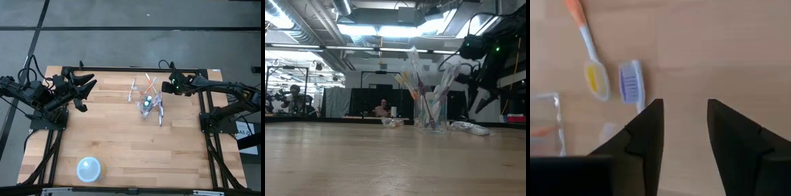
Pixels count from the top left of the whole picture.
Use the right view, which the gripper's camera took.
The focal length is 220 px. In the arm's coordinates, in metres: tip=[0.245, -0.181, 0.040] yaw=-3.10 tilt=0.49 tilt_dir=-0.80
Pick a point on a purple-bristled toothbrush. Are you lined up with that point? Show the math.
Purple-bristled toothbrush: pixel (631, 81)
Spot straight below the gripper: (707, 96)
Gap right in the picture ~ -0.059 m
Gap up in the picture ~ 0.010 m
Picture right, in the arm's axes = (cos(yaw), sin(yaw)) = (cos(-3.10), sin(-3.10)) = (-0.999, -0.042)
Picture up, in the arm's axes = (-sin(yaw), cos(yaw)) = (0.042, -0.999)
Move = gap right * picture right + gap up * picture up = -0.059 * (-0.999, -0.042) + 0.010 * (0.042, -0.999) = (0.059, -0.008) m
Target = tip + move = (0.245, -0.181) + (0.059, -0.008) = (0.304, -0.189) m
Distance to move = sqrt(0.059**2 + (-0.008)**2) = 0.060 m
Lined up (within 0.02 m)? 0.060 >= 0.02, so no
